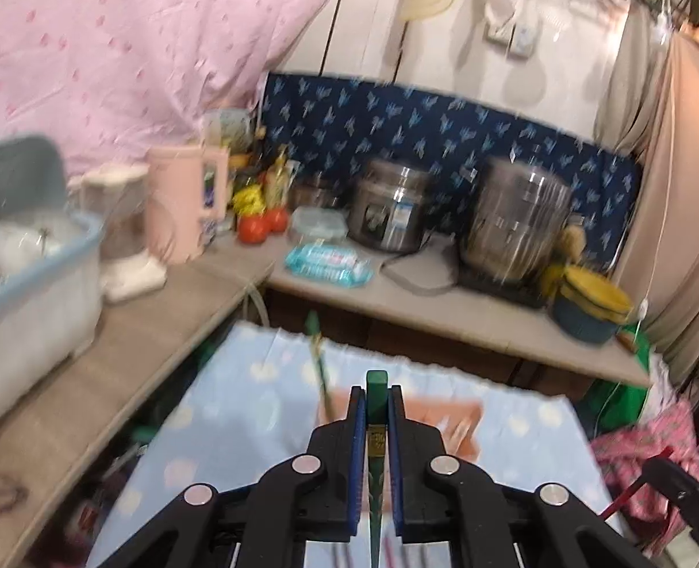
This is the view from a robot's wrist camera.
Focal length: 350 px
Prompt: How far does the camera sit from the spot at pixel [102, 218] (cm)? Round it.
Response: 52

Prompt: Depth to the pink utensil basket at [448, 419], please. (in cm) Round it.
Response: 39

Prompt: Find the distance between the green chopstick at [377, 483] and the camera. (in cm) Round it.
Response: 11

Prompt: Does the camera see the spot at pixel [480, 302] at a greater distance than the spot at pixel [497, 123]? Yes or no?
Response: no

Prompt: Determine whether the spot at pixel [674, 350] is positioned farther from the camera than the spot at pixel [582, 382]. Yes or no?
Response: yes

Prompt: i need the depth for the spot at pixel [586, 116]
(in cm) Round it.
Response: 105

Prompt: Measure the pink utensil basket at [448, 419] to the green chopstick at [377, 483], straight line. (in cm) Round it.
Response: 31

